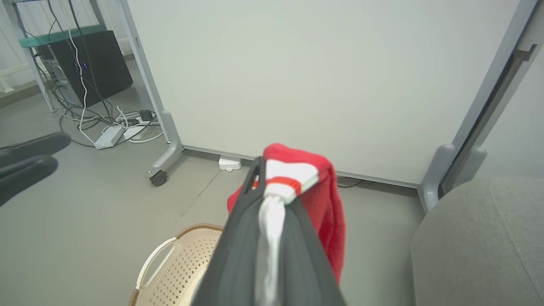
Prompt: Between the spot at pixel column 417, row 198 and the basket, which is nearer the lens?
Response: basket

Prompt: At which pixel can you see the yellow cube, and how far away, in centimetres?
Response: No yellow cube in view.

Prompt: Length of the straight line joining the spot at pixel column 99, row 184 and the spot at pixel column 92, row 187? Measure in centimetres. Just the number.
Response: 2.9

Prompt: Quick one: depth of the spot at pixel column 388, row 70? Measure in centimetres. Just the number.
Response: 49.6

